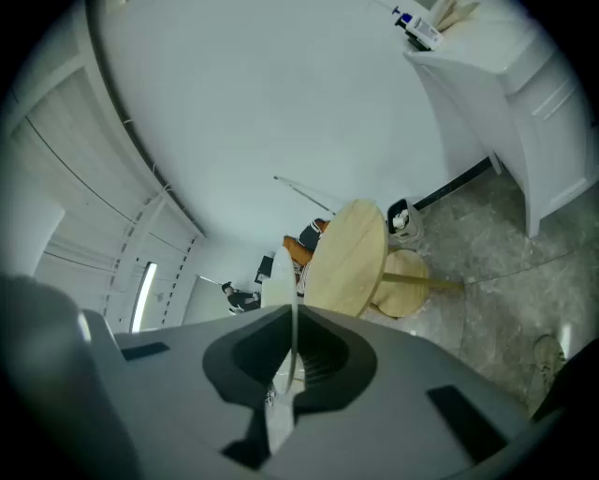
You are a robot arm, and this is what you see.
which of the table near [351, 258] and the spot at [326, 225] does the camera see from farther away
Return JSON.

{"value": "spot at [326, 225]"}

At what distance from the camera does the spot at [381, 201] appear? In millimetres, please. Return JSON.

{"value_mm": 995}

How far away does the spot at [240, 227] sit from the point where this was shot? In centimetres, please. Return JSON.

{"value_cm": 231.8}

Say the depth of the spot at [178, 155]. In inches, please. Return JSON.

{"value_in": 39.6}

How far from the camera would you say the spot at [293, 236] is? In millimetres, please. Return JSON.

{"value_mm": 2090}

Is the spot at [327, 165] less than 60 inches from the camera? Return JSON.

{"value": true}

